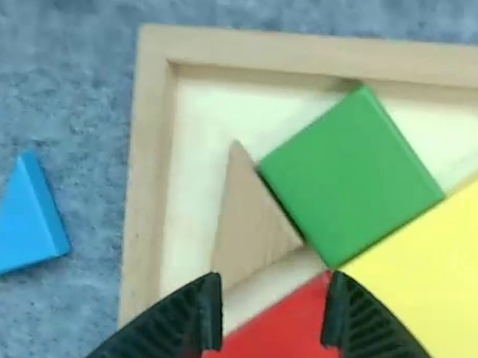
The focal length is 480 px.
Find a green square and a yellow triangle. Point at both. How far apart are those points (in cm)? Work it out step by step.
Green square: at (348, 179), depth ≈ 12.1 cm
Yellow triangle: at (457, 271), depth ≈ 11.9 cm
Gap across the image ≈ 3.5 cm
Depth gap = 12.1 - 11.9 = 0.2 cm
Straight-line distance = sqrt(gap across the image^2 + depth gap^2) = sqrt(3.5^2 + 0.2^2) = 3.5 cm
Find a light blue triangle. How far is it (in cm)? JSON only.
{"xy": [28, 235], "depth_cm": 14.8}
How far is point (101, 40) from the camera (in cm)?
14.2
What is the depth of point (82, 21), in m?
0.14
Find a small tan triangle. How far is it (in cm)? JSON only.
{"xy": [257, 234], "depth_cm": 13.0}
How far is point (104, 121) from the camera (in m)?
0.15
